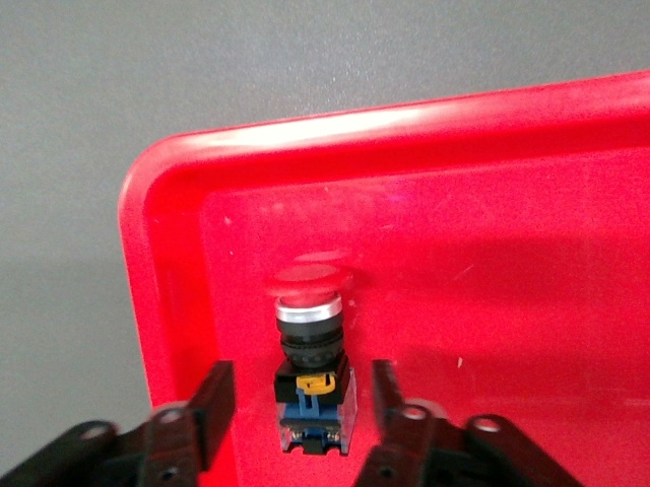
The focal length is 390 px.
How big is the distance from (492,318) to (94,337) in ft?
0.70

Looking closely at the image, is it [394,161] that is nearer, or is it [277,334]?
[394,161]

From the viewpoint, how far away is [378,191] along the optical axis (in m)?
0.18

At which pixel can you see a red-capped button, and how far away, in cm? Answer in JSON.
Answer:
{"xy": [310, 335], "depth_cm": 16.7}

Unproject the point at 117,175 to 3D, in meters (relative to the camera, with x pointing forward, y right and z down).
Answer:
(0.204, -0.110, -0.038)

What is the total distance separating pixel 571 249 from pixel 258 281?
14.3 centimetres

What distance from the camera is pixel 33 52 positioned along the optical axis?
0.661 ft

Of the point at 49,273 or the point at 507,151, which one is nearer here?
the point at 507,151

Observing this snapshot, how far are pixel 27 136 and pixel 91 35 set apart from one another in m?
0.07

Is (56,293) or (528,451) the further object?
(56,293)

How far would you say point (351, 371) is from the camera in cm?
19.2

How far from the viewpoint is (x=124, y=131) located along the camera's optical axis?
0.654 ft

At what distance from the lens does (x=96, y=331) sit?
22.4 cm

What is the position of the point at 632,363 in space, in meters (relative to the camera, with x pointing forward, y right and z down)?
(0.170, 0.132, 0.050)

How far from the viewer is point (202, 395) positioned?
130mm

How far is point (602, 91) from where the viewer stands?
131 millimetres

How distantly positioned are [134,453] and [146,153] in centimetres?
11.8

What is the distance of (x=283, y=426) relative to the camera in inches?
6.75
